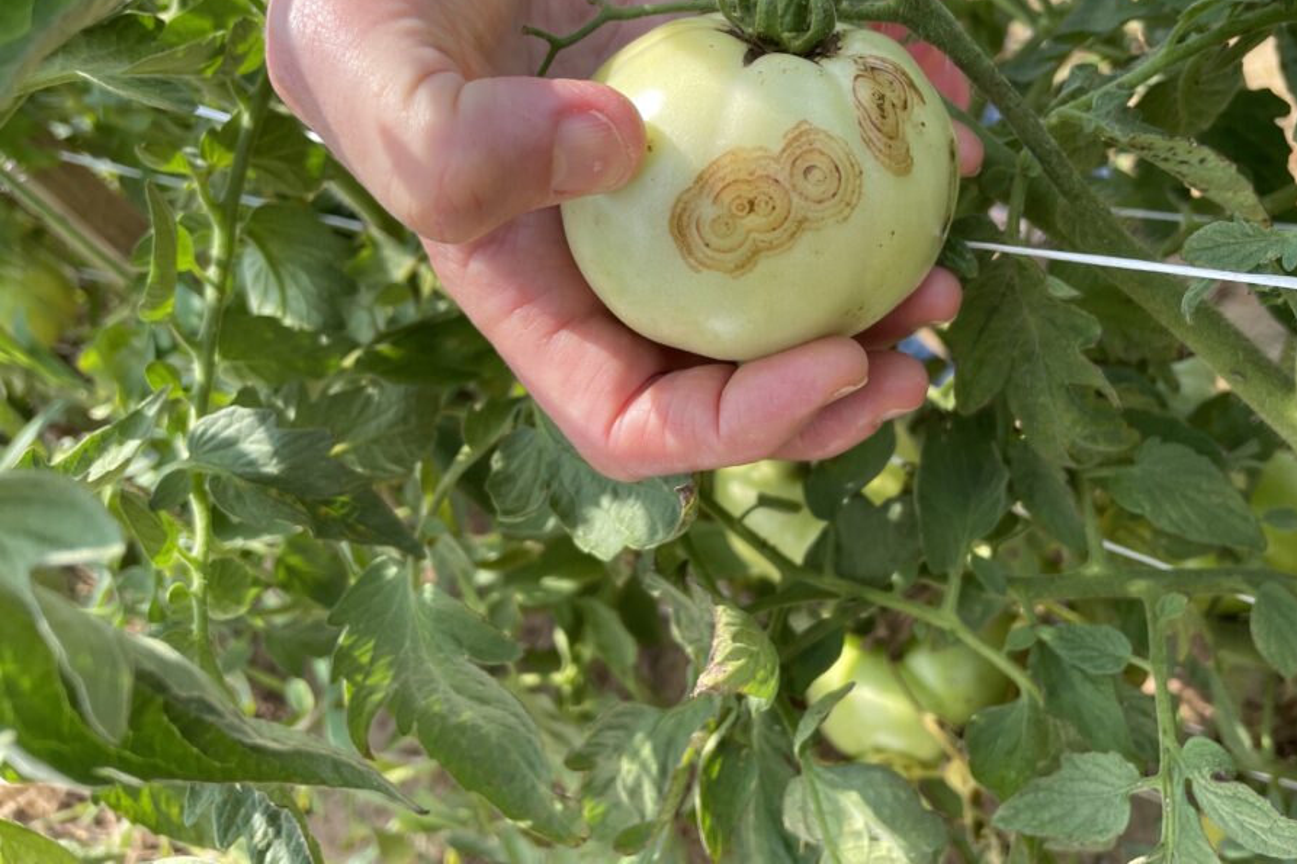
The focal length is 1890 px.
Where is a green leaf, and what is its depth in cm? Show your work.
Position in the image: (443, 693)
Opposite edges: (352, 587), (571, 842)
Span in pixels = sqrt((571 - 352)^2 + (842 - 587)^2) = 336 px
Physical span ≈ 8.2 cm
Depth = focal length * physical span / span in pixels = 1890 * 8.2 / 336 = 46.1 cm
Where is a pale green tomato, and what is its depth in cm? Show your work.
Position in the image: (767, 189)
Opposite edges: (574, 257), (949, 124)
Span in pixels = sqrt((949 - 574)^2 + (257 - 124)^2) = 398 px
Physical span ≈ 7.9 cm
Depth = focal length * physical span / span in pixels = 1890 * 7.9 / 398 = 37.5 cm
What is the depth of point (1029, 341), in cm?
44.7
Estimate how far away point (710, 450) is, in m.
0.414
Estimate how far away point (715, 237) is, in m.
0.374
